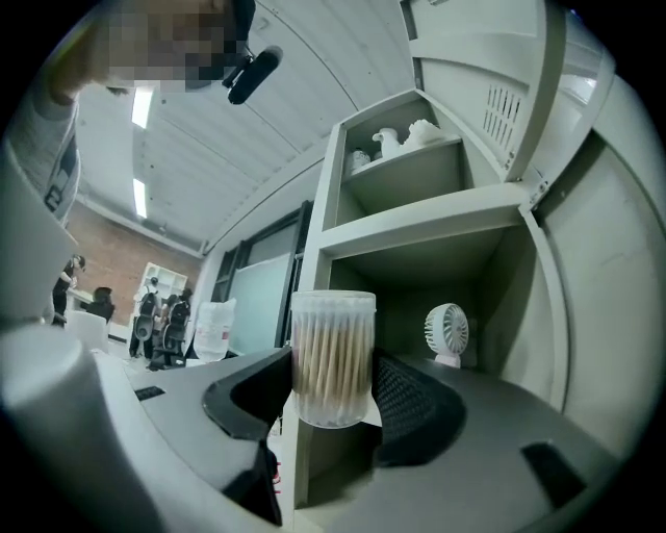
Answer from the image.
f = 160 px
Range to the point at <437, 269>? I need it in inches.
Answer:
11.7 inches
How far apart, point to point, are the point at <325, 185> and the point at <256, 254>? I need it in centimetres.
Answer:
239.4 centimetres
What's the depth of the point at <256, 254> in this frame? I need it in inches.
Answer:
91.5 inches
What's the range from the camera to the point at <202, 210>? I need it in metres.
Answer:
2.232 metres
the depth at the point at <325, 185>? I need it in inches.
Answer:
11.0 inches
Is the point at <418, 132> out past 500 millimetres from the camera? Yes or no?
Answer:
no
